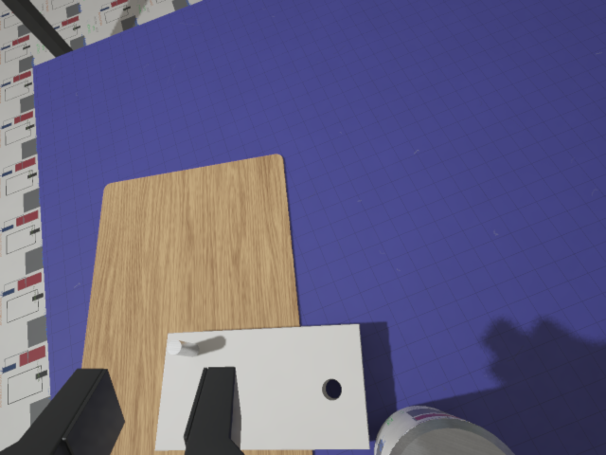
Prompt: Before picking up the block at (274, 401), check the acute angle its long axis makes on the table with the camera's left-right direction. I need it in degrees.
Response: About 2°.

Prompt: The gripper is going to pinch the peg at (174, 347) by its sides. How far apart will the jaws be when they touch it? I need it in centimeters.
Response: About 1 centimeter.

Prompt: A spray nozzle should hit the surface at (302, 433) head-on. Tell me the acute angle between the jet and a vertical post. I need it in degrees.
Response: About 0°.

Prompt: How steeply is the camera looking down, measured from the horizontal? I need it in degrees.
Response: About 66°.

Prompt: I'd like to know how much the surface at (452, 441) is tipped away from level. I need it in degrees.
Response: About 0°.

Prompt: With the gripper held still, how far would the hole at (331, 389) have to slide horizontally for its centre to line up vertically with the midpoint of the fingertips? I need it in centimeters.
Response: About 3 centimeters.

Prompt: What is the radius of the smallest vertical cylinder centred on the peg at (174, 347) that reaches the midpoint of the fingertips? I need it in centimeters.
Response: About 8 centimeters.

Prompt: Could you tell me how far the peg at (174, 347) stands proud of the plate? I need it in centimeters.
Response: About 3 centimeters.

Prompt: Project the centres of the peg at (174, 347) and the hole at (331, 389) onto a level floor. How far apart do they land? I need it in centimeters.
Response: About 12 centimeters.

